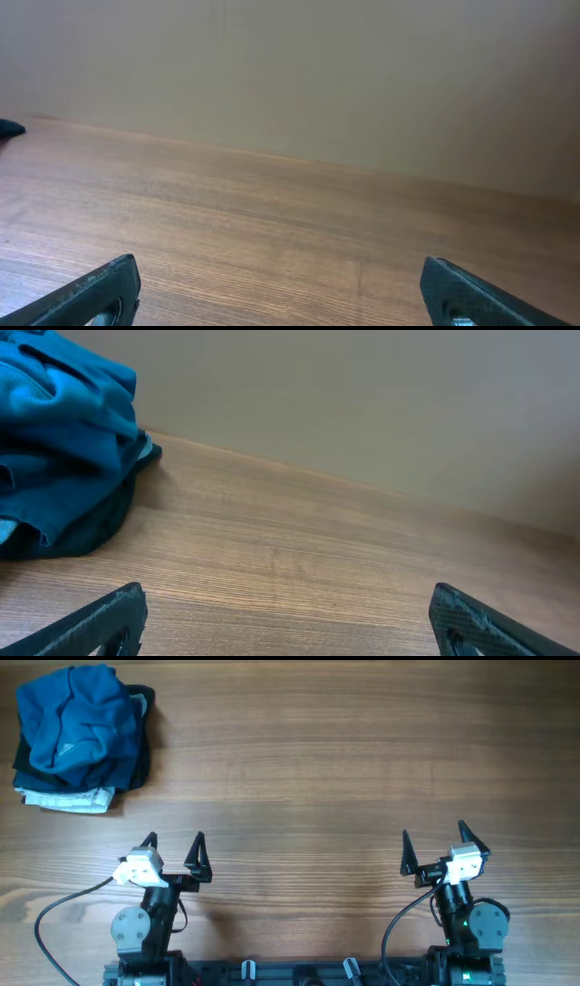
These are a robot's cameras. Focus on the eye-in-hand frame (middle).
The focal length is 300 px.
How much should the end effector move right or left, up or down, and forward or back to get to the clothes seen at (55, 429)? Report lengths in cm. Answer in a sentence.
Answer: I can touch the clothes seen at (55, 429) with my fingertips by moving 19.6 cm to the left, 1.3 cm up and 16.9 cm forward.
